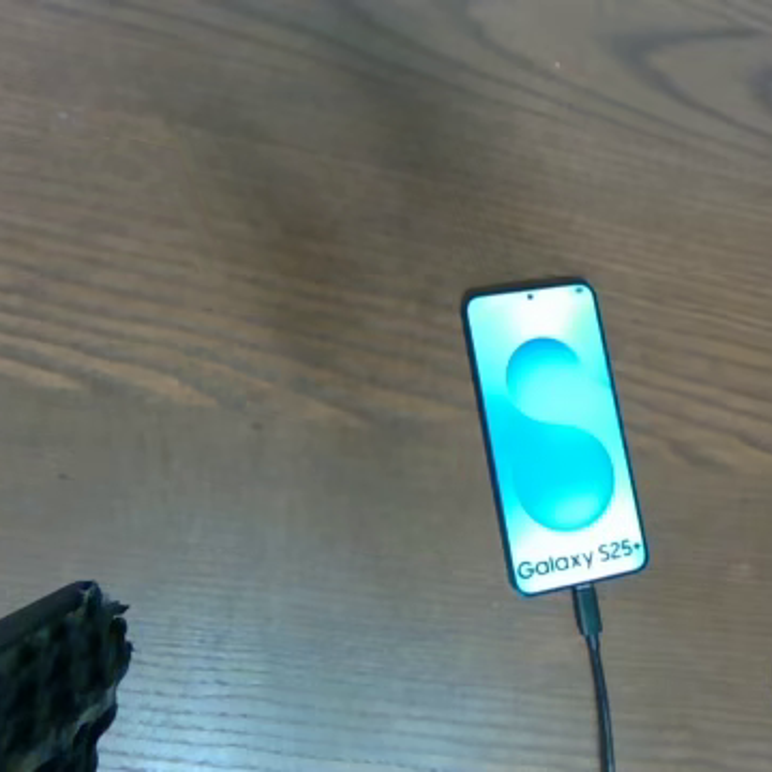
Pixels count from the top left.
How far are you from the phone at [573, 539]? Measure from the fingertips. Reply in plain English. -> 27.2 cm away.
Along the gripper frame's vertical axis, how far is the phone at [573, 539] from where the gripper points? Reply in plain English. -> It's 15.5 cm down in the gripper's frame.
